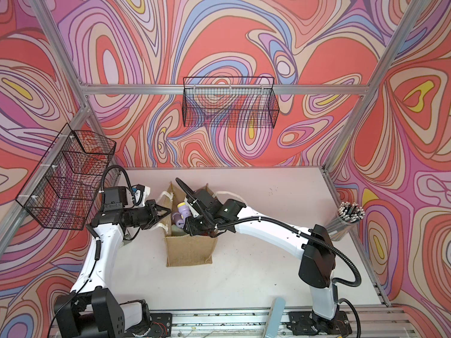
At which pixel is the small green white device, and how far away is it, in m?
(125, 242), 0.928 m
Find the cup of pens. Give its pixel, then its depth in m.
(348, 215), 0.823 m
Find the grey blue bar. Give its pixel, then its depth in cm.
(278, 303), 77.3 cm
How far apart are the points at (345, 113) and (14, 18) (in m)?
1.251
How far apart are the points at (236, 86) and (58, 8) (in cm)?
64.9
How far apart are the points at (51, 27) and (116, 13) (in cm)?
22.1
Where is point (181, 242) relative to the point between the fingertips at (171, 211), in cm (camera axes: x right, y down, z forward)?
4.4, 9.5, -6.1
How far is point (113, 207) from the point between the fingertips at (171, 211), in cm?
21.1
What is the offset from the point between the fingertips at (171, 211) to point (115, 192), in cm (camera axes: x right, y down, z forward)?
-13.2, -7.2, -15.3
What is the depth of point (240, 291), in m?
0.825
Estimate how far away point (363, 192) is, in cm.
97.1
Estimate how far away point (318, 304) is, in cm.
62.1
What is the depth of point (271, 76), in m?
0.895
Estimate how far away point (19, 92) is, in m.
0.637
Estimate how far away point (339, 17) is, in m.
0.745
